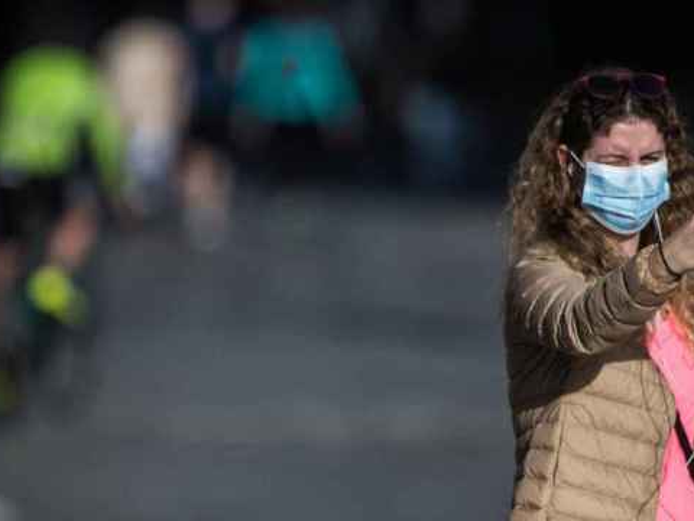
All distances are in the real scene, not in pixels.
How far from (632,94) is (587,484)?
674 mm

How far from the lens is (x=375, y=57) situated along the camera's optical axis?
6663 cm

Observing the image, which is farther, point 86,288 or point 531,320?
point 86,288

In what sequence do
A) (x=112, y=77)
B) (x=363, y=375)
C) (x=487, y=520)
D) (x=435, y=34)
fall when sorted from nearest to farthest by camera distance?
1. (x=487, y=520)
2. (x=363, y=375)
3. (x=112, y=77)
4. (x=435, y=34)

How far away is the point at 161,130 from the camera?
46.6 meters

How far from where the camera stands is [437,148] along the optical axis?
190ft

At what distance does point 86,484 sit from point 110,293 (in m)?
15.0

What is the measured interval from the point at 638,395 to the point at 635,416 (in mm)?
37

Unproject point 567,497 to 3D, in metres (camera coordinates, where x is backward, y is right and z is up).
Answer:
(-9.15, 0.36, -0.39)

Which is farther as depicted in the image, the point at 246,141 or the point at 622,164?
the point at 246,141

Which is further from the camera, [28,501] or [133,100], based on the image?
[133,100]

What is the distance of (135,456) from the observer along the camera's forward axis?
82.2 ft

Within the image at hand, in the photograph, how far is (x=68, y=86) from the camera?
2869 centimetres

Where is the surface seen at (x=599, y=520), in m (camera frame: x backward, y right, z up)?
(-9.14, 0.42, -0.43)

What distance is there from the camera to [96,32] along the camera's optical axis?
68.7m

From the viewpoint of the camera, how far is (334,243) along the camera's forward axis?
4499cm

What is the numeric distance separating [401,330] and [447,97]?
88.2ft

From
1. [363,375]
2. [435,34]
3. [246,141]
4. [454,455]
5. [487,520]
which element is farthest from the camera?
[435,34]

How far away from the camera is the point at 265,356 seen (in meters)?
32.0

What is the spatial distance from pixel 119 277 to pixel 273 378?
1067cm

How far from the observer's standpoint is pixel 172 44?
46.7 meters

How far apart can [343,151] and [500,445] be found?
115 ft

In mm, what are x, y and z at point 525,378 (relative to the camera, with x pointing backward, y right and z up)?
(-9392, 302, -199)
